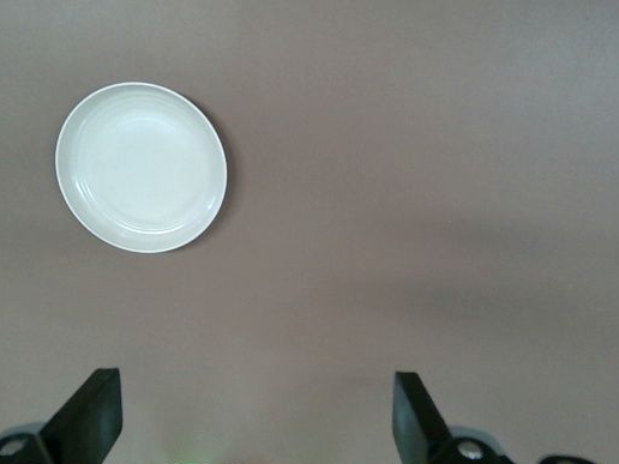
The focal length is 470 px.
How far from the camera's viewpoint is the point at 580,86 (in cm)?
52.4

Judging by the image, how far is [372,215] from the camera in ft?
1.860

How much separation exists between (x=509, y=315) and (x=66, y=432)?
591 mm

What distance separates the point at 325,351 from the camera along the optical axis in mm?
624

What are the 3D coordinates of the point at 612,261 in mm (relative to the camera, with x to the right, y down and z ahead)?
(376, 37, 588)

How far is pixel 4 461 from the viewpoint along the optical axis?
0.100 meters

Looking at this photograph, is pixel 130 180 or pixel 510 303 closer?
pixel 130 180

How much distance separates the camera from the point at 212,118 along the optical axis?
52.9cm

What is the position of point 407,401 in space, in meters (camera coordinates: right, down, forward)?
(0.027, 0.047, 0.132)

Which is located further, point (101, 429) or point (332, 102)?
point (332, 102)

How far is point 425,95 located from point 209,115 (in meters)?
0.248

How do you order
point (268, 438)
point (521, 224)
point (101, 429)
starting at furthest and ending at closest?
point (268, 438)
point (521, 224)
point (101, 429)

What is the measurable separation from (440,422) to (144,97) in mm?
488

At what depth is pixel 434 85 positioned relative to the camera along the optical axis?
52.2cm

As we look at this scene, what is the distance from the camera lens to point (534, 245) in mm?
581

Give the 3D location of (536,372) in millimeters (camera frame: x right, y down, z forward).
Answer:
(303, 187, 635)

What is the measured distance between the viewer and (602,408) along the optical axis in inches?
25.73

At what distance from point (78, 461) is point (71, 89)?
0.505m

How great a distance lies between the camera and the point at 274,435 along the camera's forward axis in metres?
0.665

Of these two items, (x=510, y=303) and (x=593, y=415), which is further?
(x=593, y=415)

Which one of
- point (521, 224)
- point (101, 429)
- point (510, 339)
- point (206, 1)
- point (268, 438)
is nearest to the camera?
point (101, 429)

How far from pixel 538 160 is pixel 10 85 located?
622mm

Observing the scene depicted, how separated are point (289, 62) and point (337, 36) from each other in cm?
6.0
